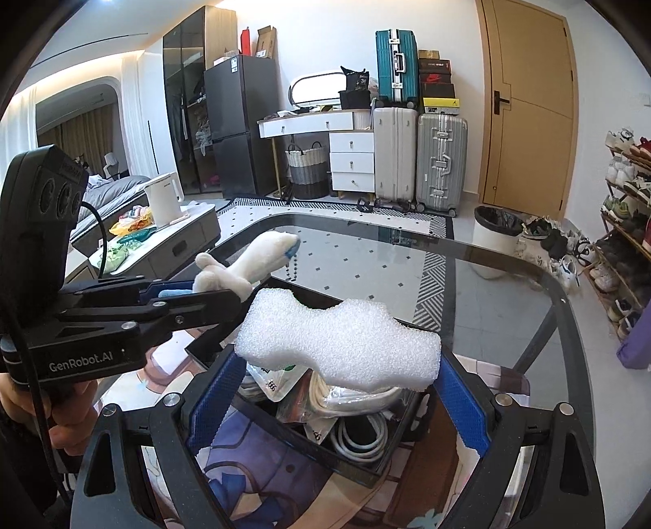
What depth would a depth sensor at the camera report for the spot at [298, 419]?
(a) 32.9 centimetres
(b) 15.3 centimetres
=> (b)
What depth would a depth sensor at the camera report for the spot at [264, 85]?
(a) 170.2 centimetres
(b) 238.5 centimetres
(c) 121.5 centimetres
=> (a)
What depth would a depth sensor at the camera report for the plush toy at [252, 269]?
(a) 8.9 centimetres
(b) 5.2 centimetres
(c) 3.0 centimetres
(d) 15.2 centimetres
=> (d)
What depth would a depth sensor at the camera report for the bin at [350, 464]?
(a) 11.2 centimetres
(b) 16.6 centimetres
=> (a)
